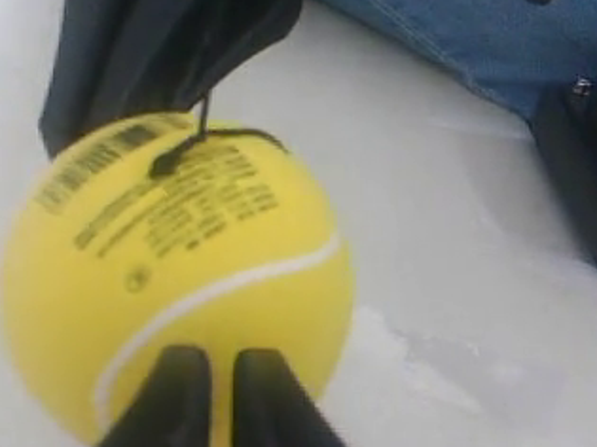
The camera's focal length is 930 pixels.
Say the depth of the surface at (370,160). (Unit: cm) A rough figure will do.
Roughly 45 cm from the viewpoint.

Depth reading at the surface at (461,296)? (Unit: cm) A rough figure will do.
It's about 39 cm away.

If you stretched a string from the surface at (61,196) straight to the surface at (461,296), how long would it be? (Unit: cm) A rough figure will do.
27 cm or so.

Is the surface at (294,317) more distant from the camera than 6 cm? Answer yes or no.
yes

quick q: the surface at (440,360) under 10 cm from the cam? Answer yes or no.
no

